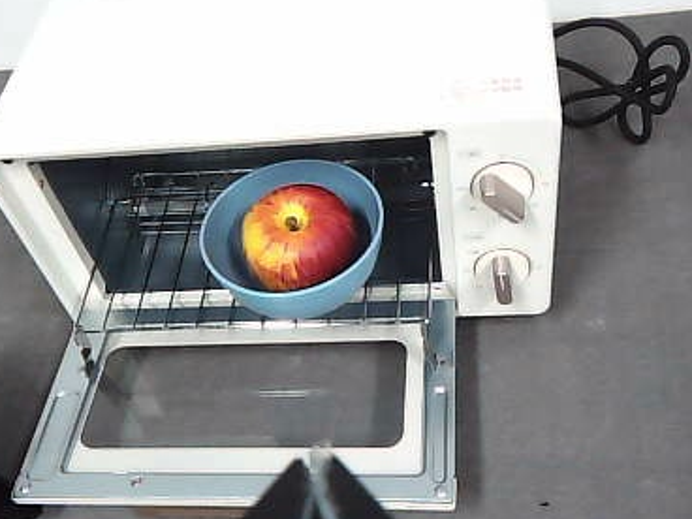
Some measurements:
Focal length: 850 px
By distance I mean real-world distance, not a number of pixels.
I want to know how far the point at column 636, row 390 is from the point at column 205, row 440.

30.4 cm

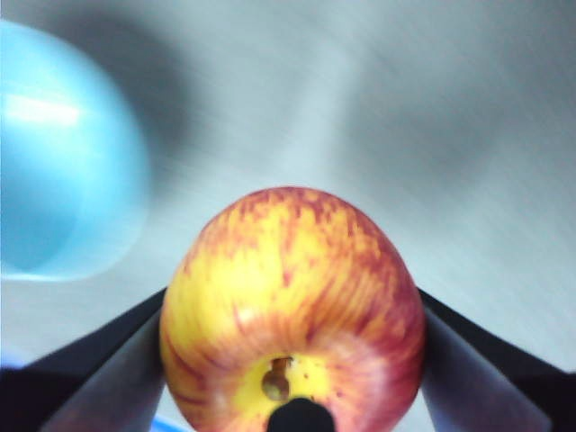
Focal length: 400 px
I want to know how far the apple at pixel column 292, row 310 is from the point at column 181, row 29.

18.4 cm

